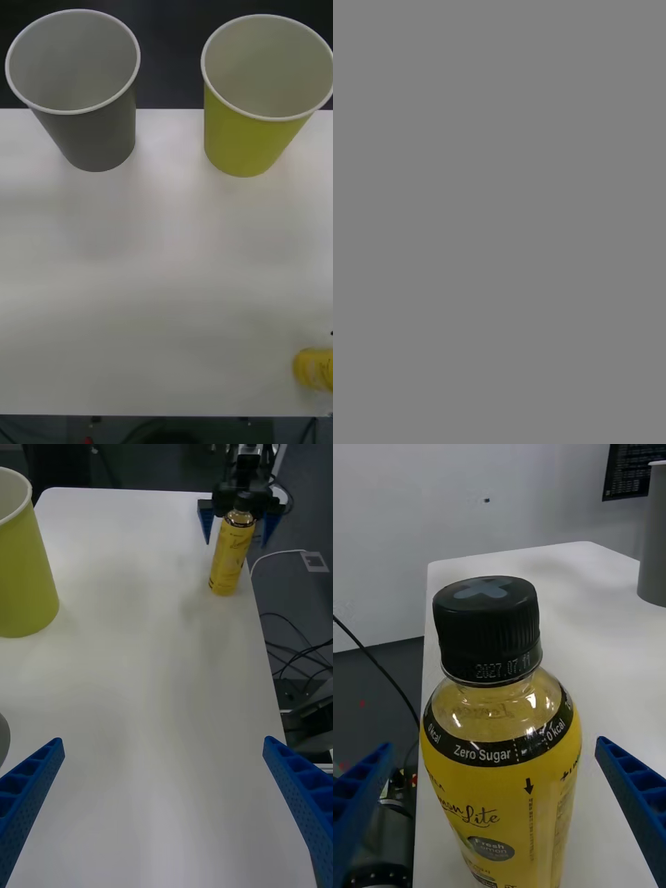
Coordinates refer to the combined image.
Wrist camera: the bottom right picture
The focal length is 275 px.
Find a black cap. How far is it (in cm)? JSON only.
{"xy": [487, 626], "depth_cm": 6.8}
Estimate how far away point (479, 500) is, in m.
1.619
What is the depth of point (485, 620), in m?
0.067
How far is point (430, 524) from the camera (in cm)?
162.9
